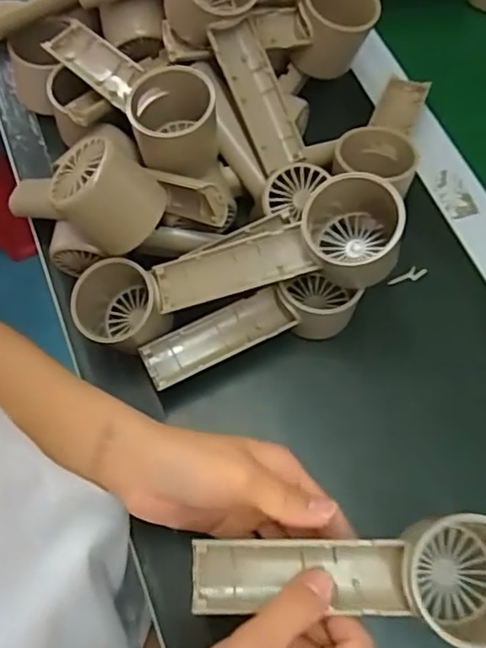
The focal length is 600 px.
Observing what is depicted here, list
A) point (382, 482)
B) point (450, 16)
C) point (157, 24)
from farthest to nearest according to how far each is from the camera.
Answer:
point (450, 16) > point (157, 24) > point (382, 482)

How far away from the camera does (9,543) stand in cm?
25.0

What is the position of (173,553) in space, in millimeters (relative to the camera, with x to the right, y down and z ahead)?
(-47, 153, 397)

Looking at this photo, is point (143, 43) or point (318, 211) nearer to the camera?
point (318, 211)

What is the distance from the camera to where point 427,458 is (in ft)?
1.365

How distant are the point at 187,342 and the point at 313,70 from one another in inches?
9.52

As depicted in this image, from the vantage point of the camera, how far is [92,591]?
1.031 ft

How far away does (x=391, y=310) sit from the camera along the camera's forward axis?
17.59 inches

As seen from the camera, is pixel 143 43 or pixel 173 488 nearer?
pixel 173 488

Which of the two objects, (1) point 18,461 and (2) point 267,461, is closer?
(1) point 18,461

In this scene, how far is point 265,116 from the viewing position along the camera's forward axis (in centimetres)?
43.0

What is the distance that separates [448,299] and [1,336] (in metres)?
0.319

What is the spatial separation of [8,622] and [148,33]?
0.422 metres

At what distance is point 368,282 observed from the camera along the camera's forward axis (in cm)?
39.3

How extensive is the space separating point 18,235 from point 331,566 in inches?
44.68

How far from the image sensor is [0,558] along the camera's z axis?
9.62 inches

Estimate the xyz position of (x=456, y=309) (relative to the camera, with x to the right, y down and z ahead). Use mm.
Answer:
(153, -10, 450)

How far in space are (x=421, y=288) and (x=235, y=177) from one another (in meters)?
0.161

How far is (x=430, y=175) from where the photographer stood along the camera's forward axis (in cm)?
50.0

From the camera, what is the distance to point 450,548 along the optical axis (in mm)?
326

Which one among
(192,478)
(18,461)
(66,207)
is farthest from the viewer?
(66,207)

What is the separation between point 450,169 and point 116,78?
271 millimetres

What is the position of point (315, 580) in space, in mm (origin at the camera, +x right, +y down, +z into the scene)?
(34, 124, 292)
